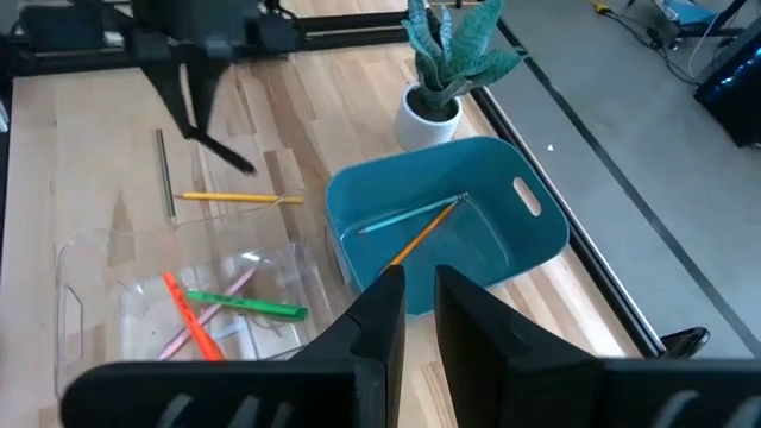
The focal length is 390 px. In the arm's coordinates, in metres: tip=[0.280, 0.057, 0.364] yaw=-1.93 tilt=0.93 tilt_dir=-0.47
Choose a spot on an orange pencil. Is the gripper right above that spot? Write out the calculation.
Orange pencil: pixel (207, 345)
Where the gripper would land: (349, 413)
Offset right in the image: about -0.165 m
Offset up in the image: about 0.065 m
Image right, in the arm's axes = (cos(yaw), sin(yaw)) = (cos(-1.93), sin(-1.93)) = (-0.352, -0.936)
Image up, in the arm's axes = (-sin(yaw), cos(yaw)) = (0.936, -0.352)
Move = offset right * image right + offset up * image up = -0.165 * (-0.352, -0.936) + 0.065 * (0.936, -0.352) = (0.119, 0.132) m
Goal = tip + move = (0.280, 0.057) + (0.119, 0.132) = (0.399, 0.189) m
Distance to move = sqrt(0.119^2 + 0.132^2) = 0.178 m
Lined up (within 0.02 m)? 0.178 >= 0.02, so no
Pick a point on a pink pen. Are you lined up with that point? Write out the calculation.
Pink pen: pixel (183, 337)
Where the gripper would land: (349, 413)
Offset right in the image: about -0.193 m
Offset up in the image: about 0.074 m
Image right, in the arm's axes = (cos(yaw), sin(yaw)) = (cos(-1.93), sin(-1.93)) = (-0.352, -0.936)
Image up, in the arm's axes = (-sin(yaw), cos(yaw)) = (0.936, -0.352)
Move = offset right * image right + offset up * image up = -0.193 * (-0.352, -0.936) + 0.074 * (0.936, -0.352) = (0.137, 0.155) m
Goal = tip + move = (0.280, 0.057) + (0.137, 0.155) = (0.417, 0.212) m
Distance to move = sqrt(0.137^2 + 0.155^2) = 0.207 m
Lined up (within 0.02 m)? 0.207 >= 0.02, so no
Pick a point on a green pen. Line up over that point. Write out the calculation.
Green pen: pixel (270, 308)
Where the gripper would land: (349, 413)
Offset right in the image: about -0.103 m
Offset up in the image: about 0.111 m
Image right, in the arm's axes = (cos(yaw), sin(yaw)) = (cos(-1.93), sin(-1.93)) = (-0.352, -0.936)
Image up, in the arm's axes = (-sin(yaw), cos(yaw)) = (0.936, -0.352)
Move = offset right * image right + offset up * image up = -0.103 * (-0.352, -0.936) + 0.111 * (0.936, -0.352) = (0.140, 0.057) m
Goal = tip + move = (0.280, 0.057) + (0.140, 0.057) = (0.420, 0.114) m
Distance to move = sqrt(0.140^2 + 0.057^2) = 0.151 m
Lined up already (within 0.02 m)? 0.151 >= 0.02, so no
